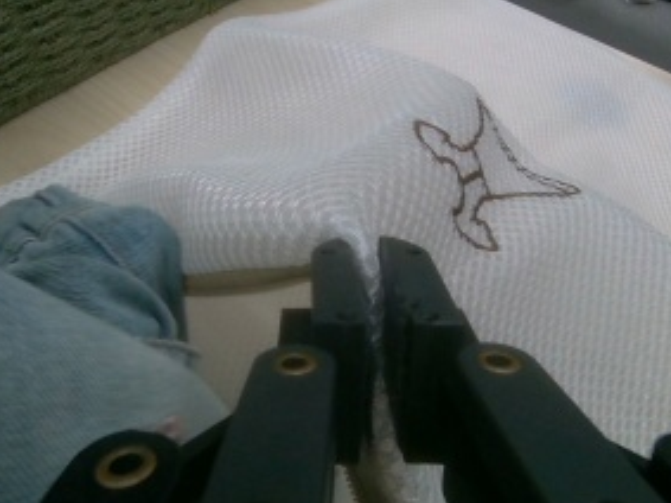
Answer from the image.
(1) Distance of pixel (591,162) relative to pixel (81,489) (centimetres)? Write numbers in words.
Solution: Thirty-three centimetres
(2) Is pixel (641,259) out past 10 centimetres from the camera? Reply YES or NO.
Solution: YES
(3) At what distance from the camera does pixel (122,115) appear (centimetres)? Write numbers in words.
Solution: Twenty-nine centimetres
(4) How far off is pixel (591,162) from whoever took this picture (centimetres)? Write numbers in words.
Solution: Thirty-one centimetres
